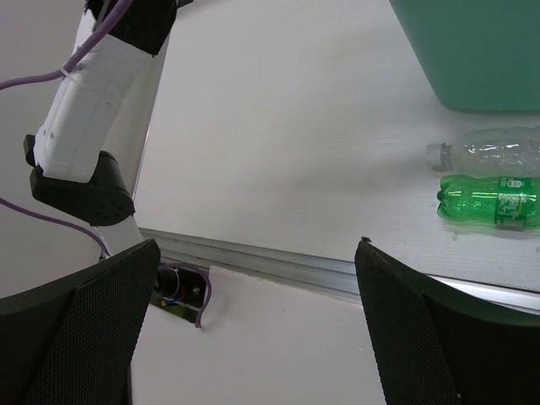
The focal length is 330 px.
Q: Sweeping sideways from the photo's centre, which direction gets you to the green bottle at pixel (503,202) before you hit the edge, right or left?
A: Right.
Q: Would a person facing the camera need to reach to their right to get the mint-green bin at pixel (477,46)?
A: No.
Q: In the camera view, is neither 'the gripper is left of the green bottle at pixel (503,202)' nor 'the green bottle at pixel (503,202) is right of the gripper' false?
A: Yes.
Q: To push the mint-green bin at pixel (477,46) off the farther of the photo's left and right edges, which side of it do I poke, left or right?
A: Right.
